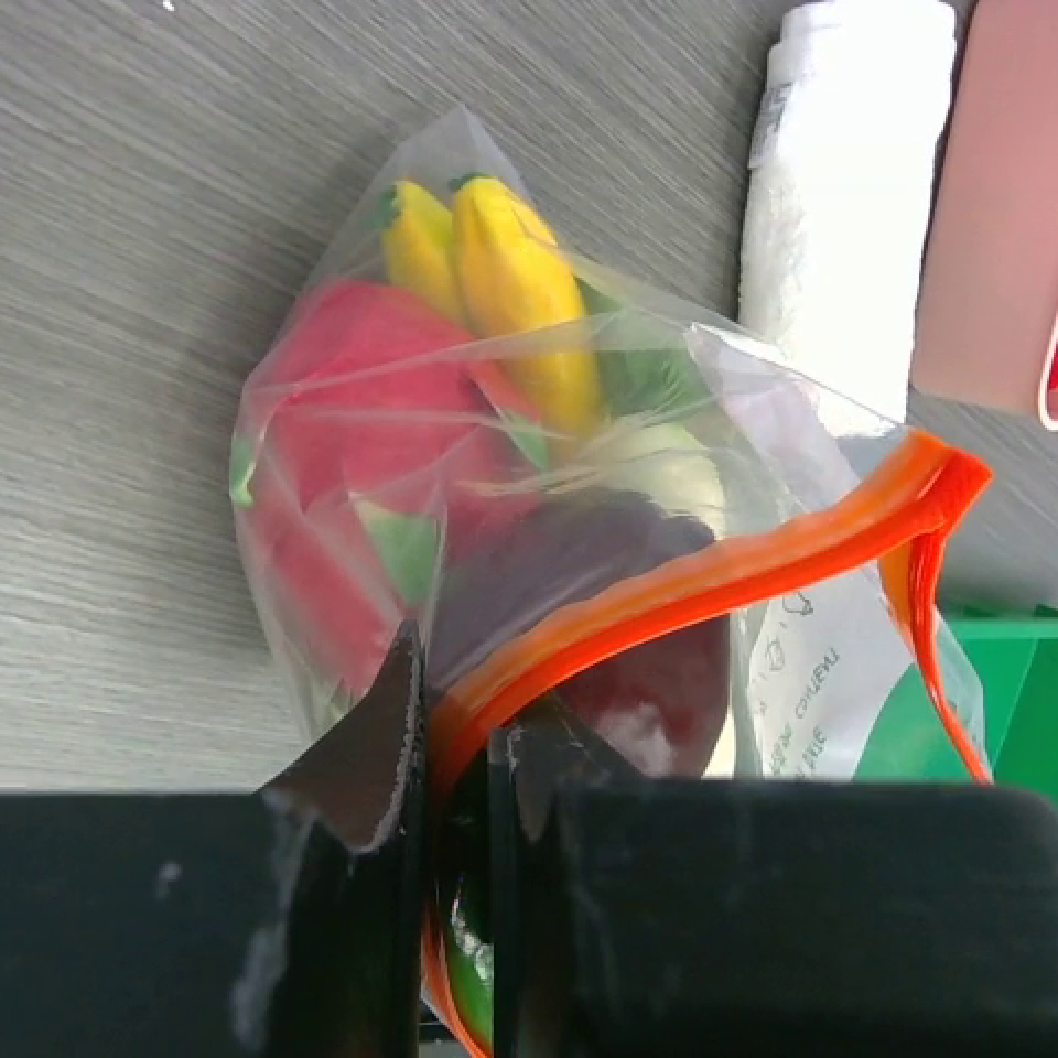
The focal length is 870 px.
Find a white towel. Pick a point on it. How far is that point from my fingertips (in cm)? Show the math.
Where the fingertips would meet: pixel (467, 640), depth: about 14.9 cm
White towel: pixel (854, 109), depth: about 35.2 cm
Forward = object depth - fingertip depth = 35.2 - 14.9 = 20.3 cm
Right of the fingertips: about 15.4 cm
Down from the fingertips: about -19.3 cm
Straight-line distance = sqrt(forward^2 + right^2 + down^2) = sqrt(20.3^2 + 15.4^2 + (-19.3)^2) = 32.0 cm
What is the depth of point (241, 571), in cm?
30.7
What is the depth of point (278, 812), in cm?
3.9
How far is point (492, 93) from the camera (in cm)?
31.2
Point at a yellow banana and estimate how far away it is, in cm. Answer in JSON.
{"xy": [413, 221], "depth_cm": 26.8}
